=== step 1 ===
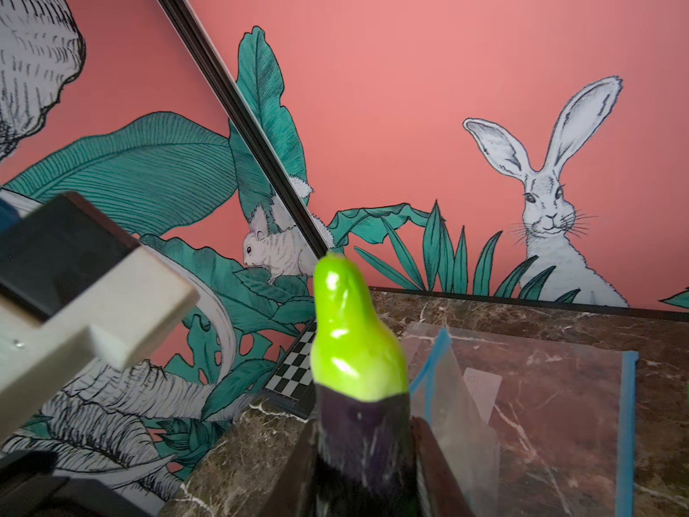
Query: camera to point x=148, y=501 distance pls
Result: Around 21.8 inches
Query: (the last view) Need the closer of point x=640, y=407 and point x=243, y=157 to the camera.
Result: Point x=640, y=407
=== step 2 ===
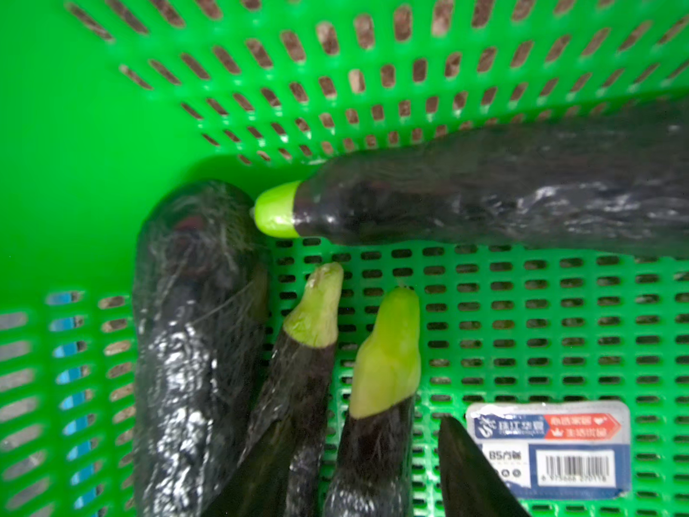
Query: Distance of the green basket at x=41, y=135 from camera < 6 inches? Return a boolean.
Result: True
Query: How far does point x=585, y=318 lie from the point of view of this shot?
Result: Around 4.4 inches
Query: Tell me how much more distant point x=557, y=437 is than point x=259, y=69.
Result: Around 1.3 inches
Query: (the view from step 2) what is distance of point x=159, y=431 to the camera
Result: Around 4.0 inches
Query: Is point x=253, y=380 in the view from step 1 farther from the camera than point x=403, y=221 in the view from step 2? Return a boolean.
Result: True
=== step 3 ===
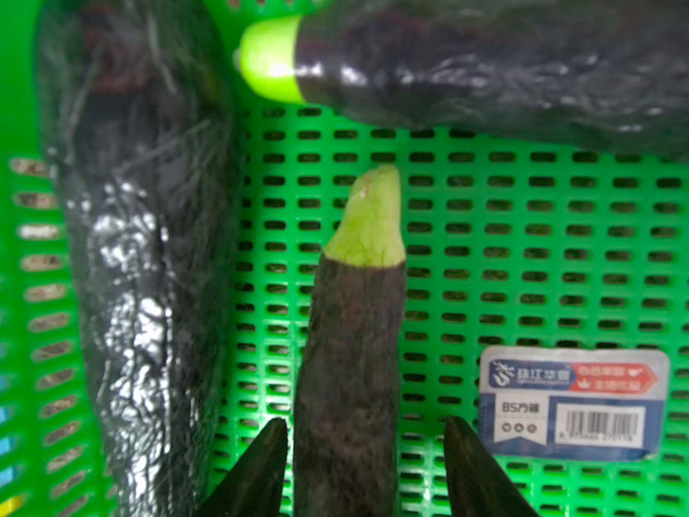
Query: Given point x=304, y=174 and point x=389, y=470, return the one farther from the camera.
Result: Point x=304, y=174
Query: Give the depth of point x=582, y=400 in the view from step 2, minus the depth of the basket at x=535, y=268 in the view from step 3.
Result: 1.1 inches
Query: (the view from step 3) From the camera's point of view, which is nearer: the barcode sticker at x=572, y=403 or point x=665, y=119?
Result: Point x=665, y=119
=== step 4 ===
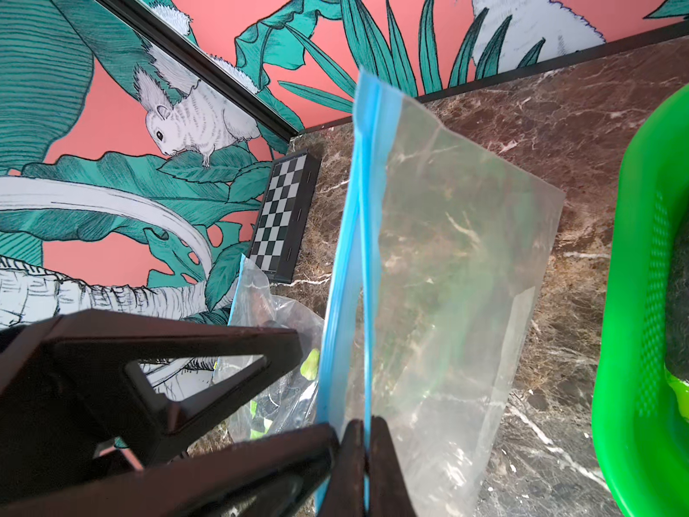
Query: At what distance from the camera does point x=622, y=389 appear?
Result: Around 5.9 inches
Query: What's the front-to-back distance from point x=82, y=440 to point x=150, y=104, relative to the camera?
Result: Around 18.8 inches
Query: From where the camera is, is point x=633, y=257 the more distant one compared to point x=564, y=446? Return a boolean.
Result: False
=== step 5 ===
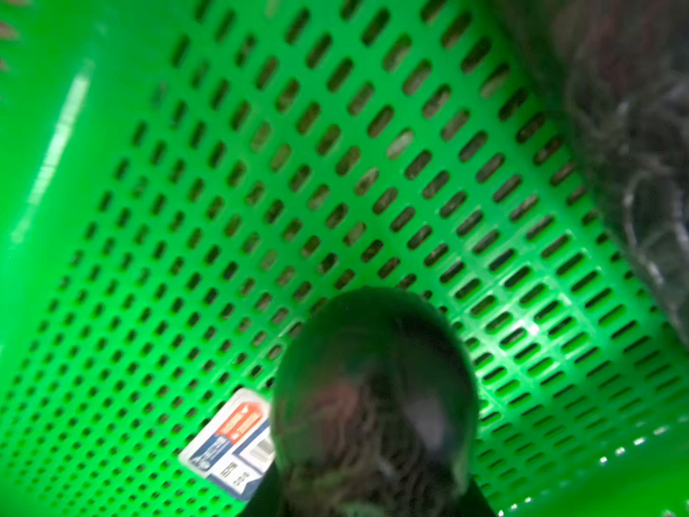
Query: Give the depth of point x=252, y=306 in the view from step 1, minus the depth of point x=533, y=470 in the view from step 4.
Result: 17.6 inches
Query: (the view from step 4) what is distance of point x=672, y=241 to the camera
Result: Around 7.8 inches
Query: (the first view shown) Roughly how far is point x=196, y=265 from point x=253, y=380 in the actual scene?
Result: Around 10.8 inches
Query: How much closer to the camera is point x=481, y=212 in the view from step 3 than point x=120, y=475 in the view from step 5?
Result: 2.1 inches
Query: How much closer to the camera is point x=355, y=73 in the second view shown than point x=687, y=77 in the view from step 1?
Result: 6.7 inches
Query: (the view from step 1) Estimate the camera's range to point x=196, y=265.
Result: Around 24.1 inches
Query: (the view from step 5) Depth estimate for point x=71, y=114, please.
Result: Around 3.4 inches
